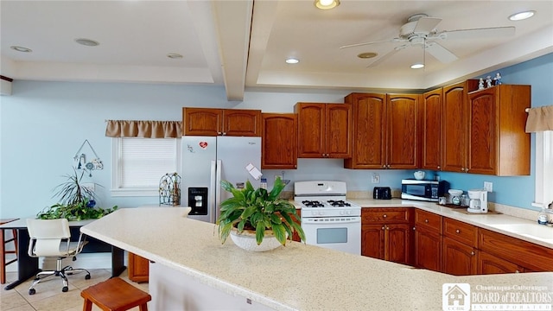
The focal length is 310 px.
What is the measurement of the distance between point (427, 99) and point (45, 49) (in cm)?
464

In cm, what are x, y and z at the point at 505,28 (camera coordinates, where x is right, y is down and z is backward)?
(156, -86, -212)

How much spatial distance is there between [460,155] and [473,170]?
25 centimetres

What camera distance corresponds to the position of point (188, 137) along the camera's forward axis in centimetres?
380

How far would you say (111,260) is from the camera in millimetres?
4141

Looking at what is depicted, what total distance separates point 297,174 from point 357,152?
897 millimetres

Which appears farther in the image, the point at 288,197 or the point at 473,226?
the point at 288,197

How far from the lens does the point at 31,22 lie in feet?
8.82

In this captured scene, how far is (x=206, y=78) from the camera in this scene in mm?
4141

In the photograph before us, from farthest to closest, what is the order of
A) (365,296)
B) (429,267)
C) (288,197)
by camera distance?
(288,197) → (429,267) → (365,296)

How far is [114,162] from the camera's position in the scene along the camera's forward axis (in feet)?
13.9

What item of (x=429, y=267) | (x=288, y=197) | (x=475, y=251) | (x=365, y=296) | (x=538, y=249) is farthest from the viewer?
(x=288, y=197)

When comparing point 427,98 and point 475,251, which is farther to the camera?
point 427,98

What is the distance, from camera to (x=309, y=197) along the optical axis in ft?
14.5

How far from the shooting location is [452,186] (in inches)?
166

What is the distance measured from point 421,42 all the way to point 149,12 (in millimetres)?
2165

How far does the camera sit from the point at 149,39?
3066 mm

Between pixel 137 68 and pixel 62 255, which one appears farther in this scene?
pixel 137 68

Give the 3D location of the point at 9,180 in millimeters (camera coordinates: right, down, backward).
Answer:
(-3486, 321, -4070)

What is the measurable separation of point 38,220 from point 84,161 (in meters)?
1.07

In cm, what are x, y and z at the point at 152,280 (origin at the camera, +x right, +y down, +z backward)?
(-83, 84, -209)

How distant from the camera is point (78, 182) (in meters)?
4.16

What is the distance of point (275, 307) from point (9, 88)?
185 inches
